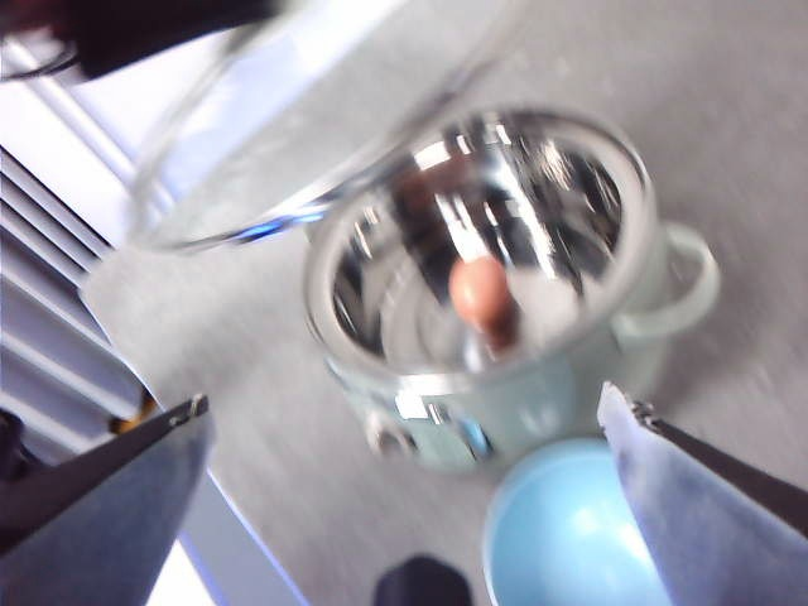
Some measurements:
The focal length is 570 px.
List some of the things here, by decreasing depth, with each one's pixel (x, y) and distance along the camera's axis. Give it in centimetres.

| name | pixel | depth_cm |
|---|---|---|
| brown egg | [479, 291] | 39.5 |
| blue bowl | [561, 529] | 35.4 |

